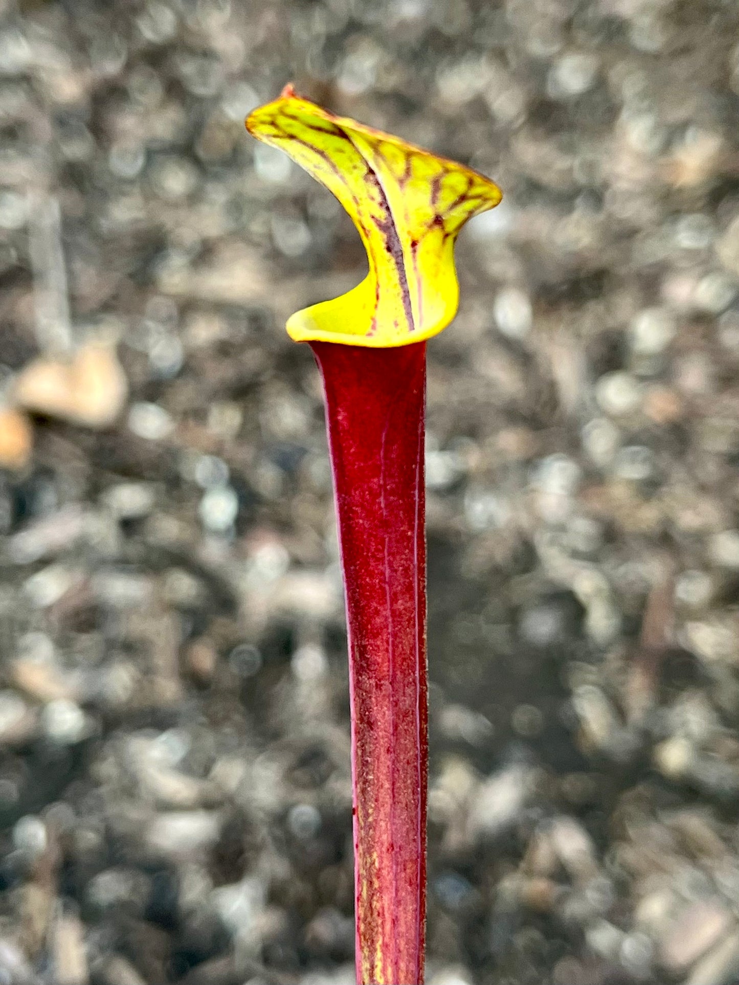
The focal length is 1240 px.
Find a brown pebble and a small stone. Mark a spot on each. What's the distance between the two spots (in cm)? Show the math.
Brown pebble: pixel (75, 386), depth: about 51.8 cm
Small stone: pixel (499, 801), depth: about 47.2 cm
Gap in the image plane: about 23.7 cm
Depth gap = 51.8 - 47.2 = 4.6 cm
Straight-line distance = sqrt(gap in the image plane^2 + depth gap^2) = sqrt(23.7^2 + 4.6^2) = 24.1 cm
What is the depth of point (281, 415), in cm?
52.4
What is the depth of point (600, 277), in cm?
51.5
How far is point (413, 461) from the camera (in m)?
0.31
